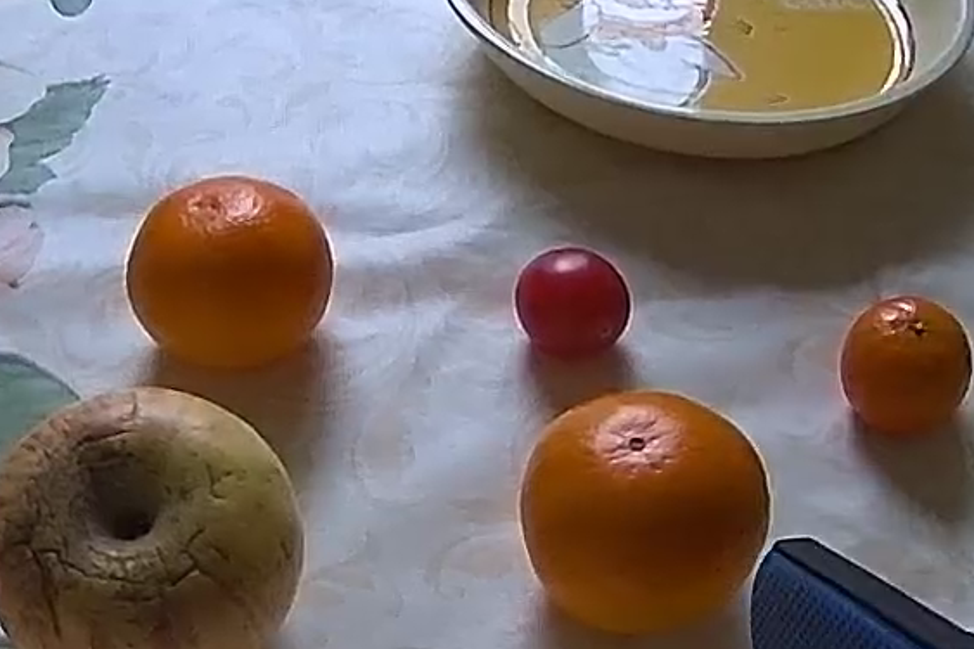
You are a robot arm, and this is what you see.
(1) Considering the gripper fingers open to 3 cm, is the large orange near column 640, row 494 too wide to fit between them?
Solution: Yep
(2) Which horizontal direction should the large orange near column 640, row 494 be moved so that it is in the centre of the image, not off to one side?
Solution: Left
